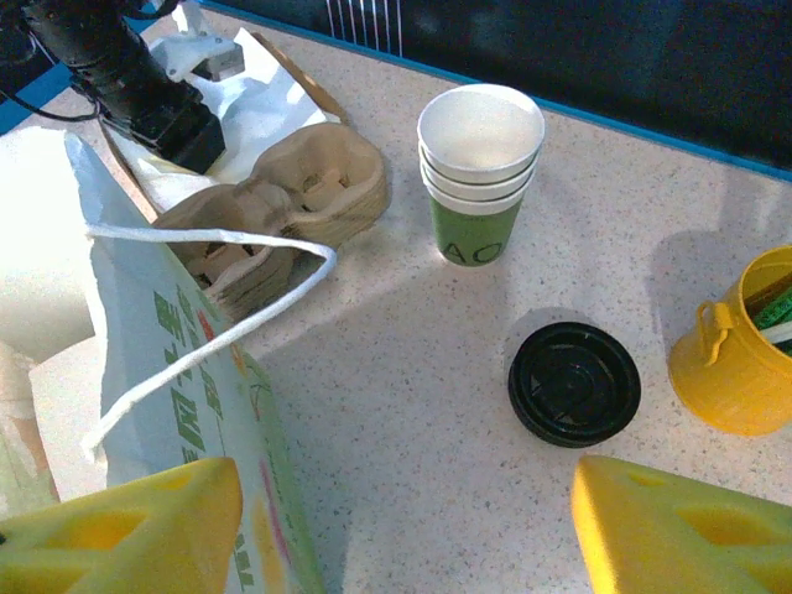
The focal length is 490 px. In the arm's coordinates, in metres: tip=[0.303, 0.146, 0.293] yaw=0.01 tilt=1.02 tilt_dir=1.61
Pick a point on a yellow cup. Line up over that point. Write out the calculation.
Yellow cup: pixel (736, 359)
Where the gripper would land: (429, 569)
Error right in the picture ≈ 0.198 m
Error up in the picture ≈ 0.108 m
Picture right, in the arm's axes = (cos(yaw), sin(yaw)) = (cos(0.01), sin(0.01)) = (1.000, 0.010)
Picture up, in the arm's axes = (-sin(yaw), cos(yaw)) = (-0.010, 1.000)
Move = error right × picture right + error up × picture up = 0.198 × (1.000, 0.010) + 0.108 × (-0.010, 1.000) = (0.197, 0.110) m
Goal = tip + move = (0.303, 0.146) + (0.197, 0.110) = (0.500, 0.256) m
Distance to move = √(0.197² + 0.110²) = 0.226 m
Lined up before the move (within 0.02 m)? 0.226 ≥ 0.02, so no
